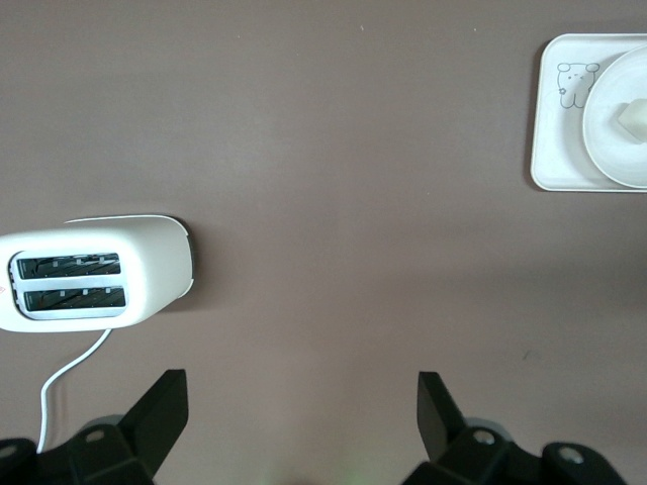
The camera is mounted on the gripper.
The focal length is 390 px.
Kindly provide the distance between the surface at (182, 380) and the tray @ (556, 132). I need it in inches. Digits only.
24.7
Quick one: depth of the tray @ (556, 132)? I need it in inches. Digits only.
22.8
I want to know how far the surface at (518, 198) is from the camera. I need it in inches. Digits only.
23.7
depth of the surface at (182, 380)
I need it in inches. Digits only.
5.8
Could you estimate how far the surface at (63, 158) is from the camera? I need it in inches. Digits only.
23.8
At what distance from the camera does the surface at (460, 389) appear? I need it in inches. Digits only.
25.7
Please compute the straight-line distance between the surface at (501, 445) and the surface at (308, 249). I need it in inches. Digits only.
20.7
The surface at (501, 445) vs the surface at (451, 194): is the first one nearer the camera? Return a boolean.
True
